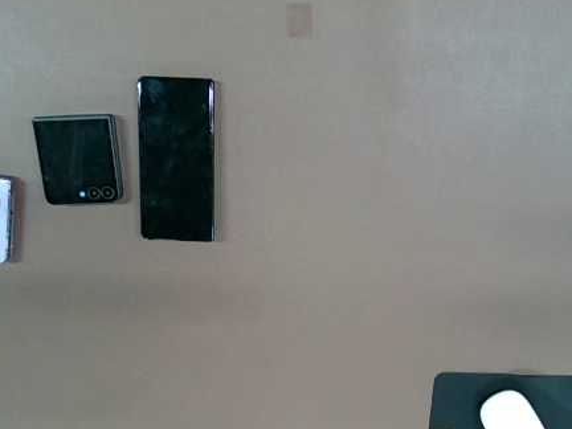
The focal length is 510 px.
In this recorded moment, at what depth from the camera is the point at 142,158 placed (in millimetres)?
508

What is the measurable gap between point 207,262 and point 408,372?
250mm

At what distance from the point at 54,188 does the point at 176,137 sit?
0.13m

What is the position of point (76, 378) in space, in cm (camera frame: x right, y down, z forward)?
(-22.6, 17.7, 55.3)

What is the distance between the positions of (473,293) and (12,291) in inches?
19.01

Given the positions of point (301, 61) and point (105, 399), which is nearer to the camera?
point (301, 61)

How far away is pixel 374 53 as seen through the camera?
0.49 m

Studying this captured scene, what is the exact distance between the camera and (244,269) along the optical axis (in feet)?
1.75

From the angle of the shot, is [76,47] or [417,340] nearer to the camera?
[76,47]

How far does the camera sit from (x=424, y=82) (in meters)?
0.50

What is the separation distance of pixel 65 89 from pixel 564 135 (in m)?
0.49

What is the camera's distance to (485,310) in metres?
0.54

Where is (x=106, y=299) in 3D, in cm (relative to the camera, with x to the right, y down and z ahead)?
(-18.6, 9.0, 53.9)

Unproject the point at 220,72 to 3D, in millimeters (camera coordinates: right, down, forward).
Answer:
(-61, -134, 499)

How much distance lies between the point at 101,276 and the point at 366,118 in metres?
0.31

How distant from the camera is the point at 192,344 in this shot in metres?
0.55

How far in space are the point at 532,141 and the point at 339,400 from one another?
0.34m

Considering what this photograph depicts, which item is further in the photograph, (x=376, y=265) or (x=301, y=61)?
(x=376, y=265)

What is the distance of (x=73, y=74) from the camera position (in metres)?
0.50

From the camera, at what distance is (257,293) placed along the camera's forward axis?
1.761 ft

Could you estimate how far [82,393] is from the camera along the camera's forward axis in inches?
21.92
